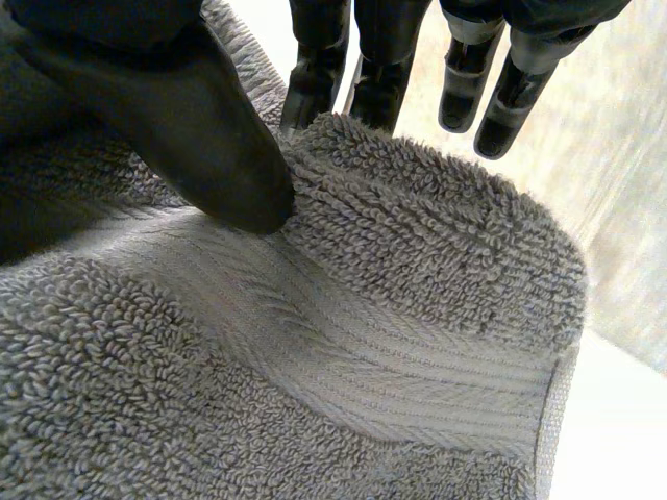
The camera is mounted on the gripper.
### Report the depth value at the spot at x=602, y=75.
52.8 cm

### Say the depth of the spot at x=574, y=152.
55.4 cm

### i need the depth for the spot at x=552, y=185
57.7 cm

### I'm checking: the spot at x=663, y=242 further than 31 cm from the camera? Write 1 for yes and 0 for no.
1

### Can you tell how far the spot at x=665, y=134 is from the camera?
47.8 cm

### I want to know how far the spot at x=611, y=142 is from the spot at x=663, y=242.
13.9 cm

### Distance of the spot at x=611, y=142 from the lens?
52.1 cm

